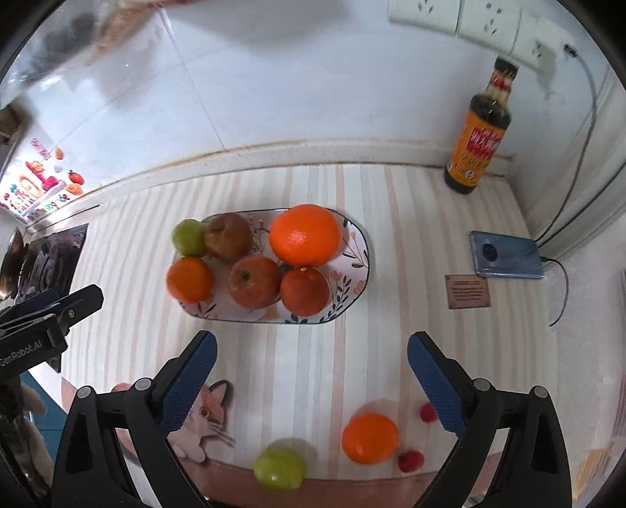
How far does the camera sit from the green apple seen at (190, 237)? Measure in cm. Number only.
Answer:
28.7
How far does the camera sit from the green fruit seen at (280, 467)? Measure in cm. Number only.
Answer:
19.1
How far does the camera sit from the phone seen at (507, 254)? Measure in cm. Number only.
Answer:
28.8
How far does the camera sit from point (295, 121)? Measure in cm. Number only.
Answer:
32.4
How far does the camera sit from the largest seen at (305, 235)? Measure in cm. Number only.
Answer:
25.5
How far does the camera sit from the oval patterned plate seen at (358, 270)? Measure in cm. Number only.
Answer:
29.2
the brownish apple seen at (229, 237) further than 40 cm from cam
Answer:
No.
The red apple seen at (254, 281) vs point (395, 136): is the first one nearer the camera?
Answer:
Yes.
